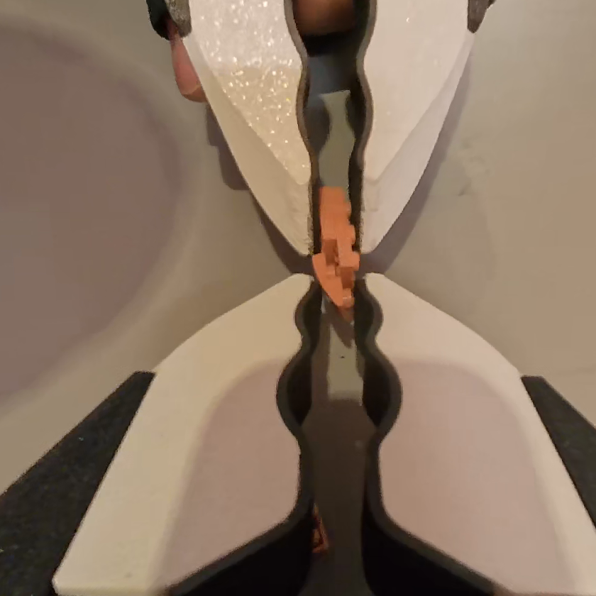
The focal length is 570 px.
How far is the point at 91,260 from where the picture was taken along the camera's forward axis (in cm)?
20.6

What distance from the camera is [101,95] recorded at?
0.787 feet

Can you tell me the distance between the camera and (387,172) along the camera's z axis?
133 mm

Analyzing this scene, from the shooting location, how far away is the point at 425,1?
128 mm

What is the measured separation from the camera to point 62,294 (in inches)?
7.94

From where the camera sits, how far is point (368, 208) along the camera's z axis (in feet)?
0.444

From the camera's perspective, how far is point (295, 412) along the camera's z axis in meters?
0.102

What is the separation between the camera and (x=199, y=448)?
0.081m

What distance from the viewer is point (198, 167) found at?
21.5cm
